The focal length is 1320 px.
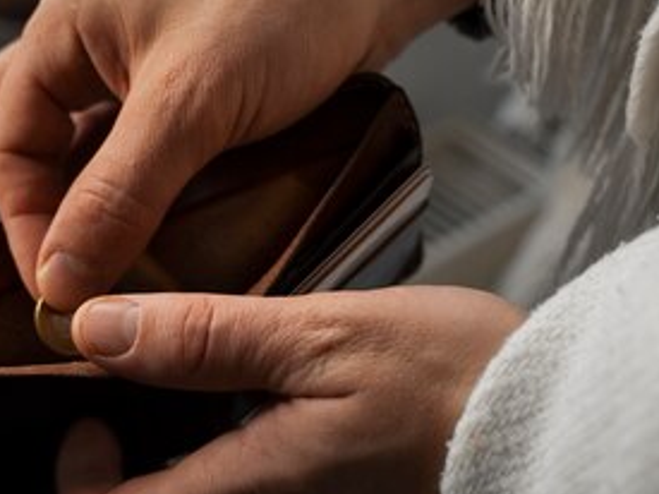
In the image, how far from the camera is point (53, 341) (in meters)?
0.44

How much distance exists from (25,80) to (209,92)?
0.27 ft

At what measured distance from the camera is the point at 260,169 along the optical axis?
0.48 metres

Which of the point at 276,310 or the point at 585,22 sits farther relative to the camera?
the point at 585,22

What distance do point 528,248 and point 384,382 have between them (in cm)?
36

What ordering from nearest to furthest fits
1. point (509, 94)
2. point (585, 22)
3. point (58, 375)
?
point (58, 375)
point (585, 22)
point (509, 94)

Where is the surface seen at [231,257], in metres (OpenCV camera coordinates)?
(-0.04, 0.00, 0.47)

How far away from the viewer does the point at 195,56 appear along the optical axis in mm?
470

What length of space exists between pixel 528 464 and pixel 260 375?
10 centimetres

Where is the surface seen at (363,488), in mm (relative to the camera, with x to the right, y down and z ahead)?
(11, 82, 445)

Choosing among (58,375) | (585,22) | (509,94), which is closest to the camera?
(58,375)

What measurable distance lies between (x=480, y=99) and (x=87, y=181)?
0.53 meters

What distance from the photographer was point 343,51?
52 centimetres

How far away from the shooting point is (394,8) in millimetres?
549

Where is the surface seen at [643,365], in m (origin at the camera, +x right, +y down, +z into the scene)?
(0.09, 0.03, 0.37)

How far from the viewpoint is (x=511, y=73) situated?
22.8 inches

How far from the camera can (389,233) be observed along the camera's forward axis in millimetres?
497

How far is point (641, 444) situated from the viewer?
1.19 feet

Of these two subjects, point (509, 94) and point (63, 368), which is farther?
point (509, 94)

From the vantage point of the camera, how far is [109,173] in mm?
447

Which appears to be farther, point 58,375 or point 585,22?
point 585,22

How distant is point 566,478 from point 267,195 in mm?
155

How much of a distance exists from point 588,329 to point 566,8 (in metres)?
0.20
